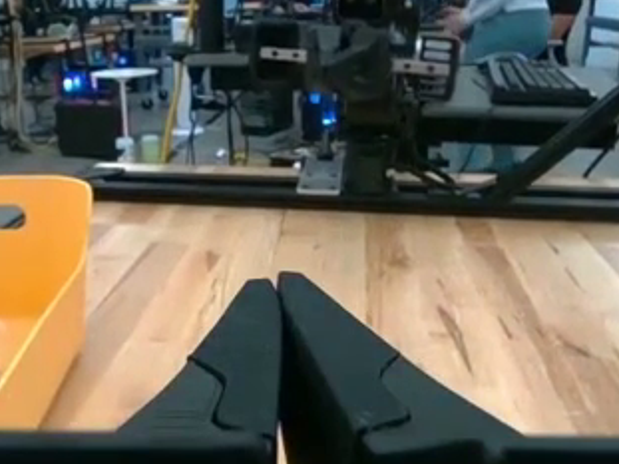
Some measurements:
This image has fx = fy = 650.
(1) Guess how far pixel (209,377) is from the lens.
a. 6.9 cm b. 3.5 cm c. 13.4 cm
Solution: a
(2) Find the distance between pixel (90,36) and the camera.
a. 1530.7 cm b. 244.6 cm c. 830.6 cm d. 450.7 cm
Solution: d
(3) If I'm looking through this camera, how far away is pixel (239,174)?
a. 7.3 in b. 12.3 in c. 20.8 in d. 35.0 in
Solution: d
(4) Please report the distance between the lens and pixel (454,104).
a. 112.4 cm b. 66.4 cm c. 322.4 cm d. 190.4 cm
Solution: a
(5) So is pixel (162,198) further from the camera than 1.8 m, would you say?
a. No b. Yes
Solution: a
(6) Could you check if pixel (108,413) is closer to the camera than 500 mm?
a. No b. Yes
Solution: b
